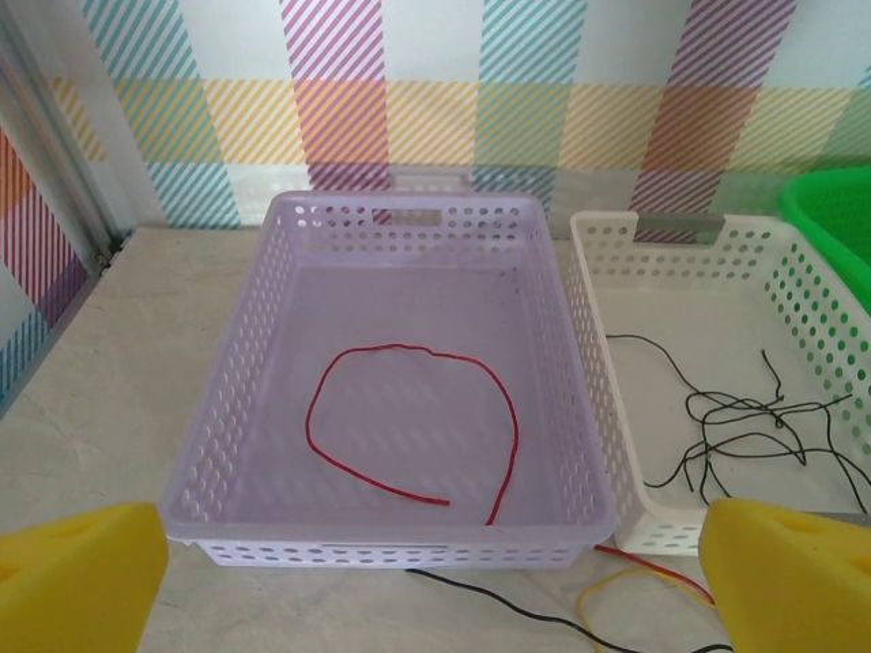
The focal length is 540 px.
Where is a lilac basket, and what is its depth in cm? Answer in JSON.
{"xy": [233, 410], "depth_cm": 38.8}
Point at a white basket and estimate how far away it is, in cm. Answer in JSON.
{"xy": [613, 450], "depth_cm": 34.4}
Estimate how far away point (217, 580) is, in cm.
34.5
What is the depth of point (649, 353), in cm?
47.7
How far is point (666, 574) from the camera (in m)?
0.35
